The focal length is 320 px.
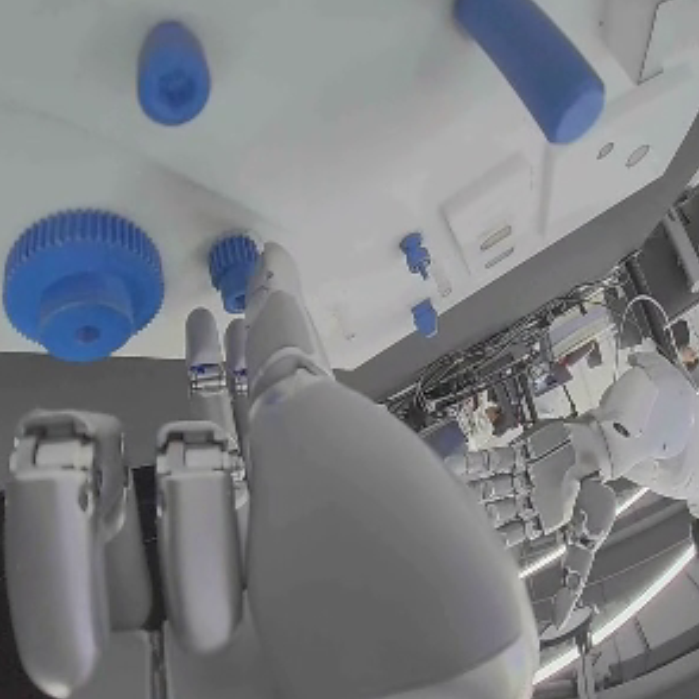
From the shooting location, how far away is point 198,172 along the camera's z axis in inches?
3.17

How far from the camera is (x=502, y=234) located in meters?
0.201

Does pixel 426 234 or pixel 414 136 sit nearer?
pixel 414 136

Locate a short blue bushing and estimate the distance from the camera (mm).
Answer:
(172, 70), 41 mm

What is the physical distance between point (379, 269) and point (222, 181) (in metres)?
0.124

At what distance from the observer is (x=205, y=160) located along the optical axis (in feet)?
0.255

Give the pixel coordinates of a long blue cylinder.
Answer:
(531, 51)

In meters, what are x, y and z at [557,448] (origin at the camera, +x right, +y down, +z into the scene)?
(0.210, 0.074, 0.277)

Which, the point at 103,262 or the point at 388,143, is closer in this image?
the point at 103,262

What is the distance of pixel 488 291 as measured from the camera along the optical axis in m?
0.343

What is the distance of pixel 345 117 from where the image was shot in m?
0.088

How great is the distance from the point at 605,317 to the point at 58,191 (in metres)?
1.076

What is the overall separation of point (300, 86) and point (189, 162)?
0.110 feet

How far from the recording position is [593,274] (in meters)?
0.513

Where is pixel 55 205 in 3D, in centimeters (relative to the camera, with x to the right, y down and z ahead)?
(-8.8, -3.8, 6.9)

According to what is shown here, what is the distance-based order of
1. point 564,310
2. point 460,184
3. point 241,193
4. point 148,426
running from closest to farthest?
point 241,193 → point 460,184 → point 148,426 → point 564,310

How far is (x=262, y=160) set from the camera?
0.089 metres

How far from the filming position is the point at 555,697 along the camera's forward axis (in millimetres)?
2109

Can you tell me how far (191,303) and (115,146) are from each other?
0.082 m

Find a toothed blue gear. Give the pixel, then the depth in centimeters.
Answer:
(79,279), 8.1 centimeters
